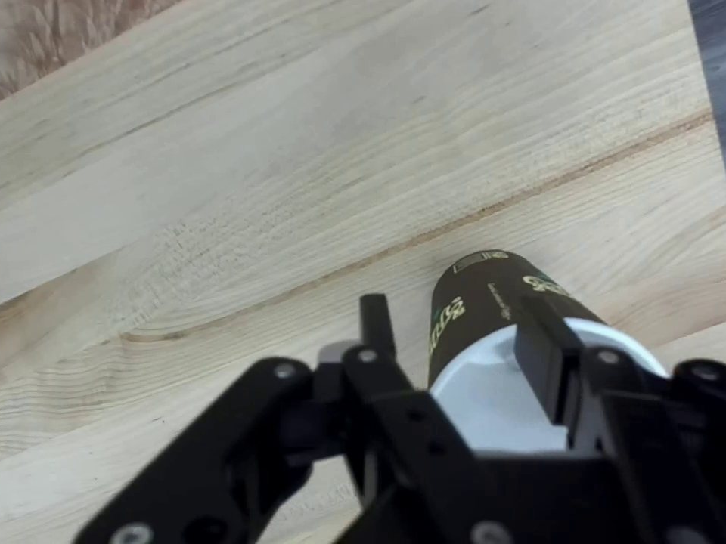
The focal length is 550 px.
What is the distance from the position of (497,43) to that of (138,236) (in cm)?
19.6

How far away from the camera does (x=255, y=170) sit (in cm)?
26.9

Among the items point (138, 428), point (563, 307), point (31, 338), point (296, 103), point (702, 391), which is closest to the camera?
point (702, 391)

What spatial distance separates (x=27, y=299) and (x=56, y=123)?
0.099m

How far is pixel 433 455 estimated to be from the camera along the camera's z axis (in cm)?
8.7

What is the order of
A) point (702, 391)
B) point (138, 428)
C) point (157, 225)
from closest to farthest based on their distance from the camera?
point (702, 391) < point (157, 225) < point (138, 428)

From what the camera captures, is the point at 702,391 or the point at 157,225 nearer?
the point at 702,391

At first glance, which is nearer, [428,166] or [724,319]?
[428,166]

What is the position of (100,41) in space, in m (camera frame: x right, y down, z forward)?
(-0.118, -0.104, 0.248)

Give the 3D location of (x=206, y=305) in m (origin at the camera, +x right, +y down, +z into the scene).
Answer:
(-0.084, 0.018, 0.296)

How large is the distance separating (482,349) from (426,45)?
0.143 meters

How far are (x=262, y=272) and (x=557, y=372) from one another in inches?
7.26

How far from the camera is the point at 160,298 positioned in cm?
29.5

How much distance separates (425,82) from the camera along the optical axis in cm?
25.3

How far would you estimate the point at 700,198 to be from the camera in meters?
0.272

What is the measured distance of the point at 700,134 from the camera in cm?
26.0

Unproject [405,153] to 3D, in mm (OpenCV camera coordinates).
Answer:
(20, -57, 265)

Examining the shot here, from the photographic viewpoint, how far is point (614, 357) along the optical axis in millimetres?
126

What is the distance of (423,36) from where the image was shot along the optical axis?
0.246m

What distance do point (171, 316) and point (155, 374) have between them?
3.9 centimetres

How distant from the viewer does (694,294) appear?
0.290 m

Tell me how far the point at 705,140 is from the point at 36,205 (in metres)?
0.325

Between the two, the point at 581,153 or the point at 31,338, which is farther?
the point at 31,338
